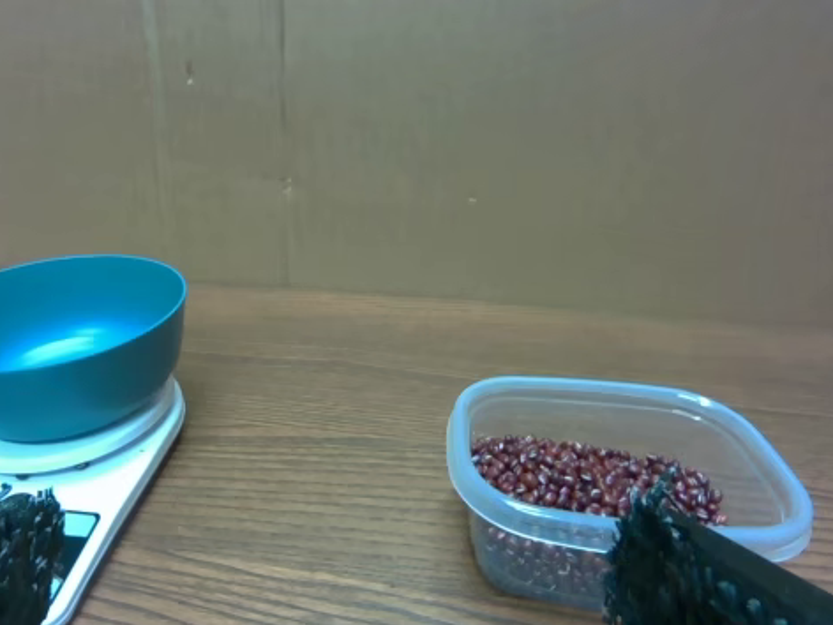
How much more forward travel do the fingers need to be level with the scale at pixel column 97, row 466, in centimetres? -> The scale at pixel column 97, row 466: 19.9 centimetres.
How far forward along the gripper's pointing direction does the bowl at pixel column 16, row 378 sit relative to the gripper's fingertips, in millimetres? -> Around 182 millimetres forward.
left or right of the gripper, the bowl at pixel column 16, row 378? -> Left, no doubt.
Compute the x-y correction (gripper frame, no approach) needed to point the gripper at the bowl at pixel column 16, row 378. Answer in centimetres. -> The alignment correction needed for the bowl at pixel column 16, row 378 in the tool frame is 17.0 centimetres to the left and 8.2 centimetres down.
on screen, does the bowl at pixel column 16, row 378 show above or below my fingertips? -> The bowl at pixel column 16, row 378 appears above the fingertips in the photo.
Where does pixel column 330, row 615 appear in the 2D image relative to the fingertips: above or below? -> Pixel column 330, row 615 appears below the fingertips in the 2D image.
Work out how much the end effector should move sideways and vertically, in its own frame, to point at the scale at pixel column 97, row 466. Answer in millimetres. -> Go 147 millimetres to the left and 152 millimetres down.
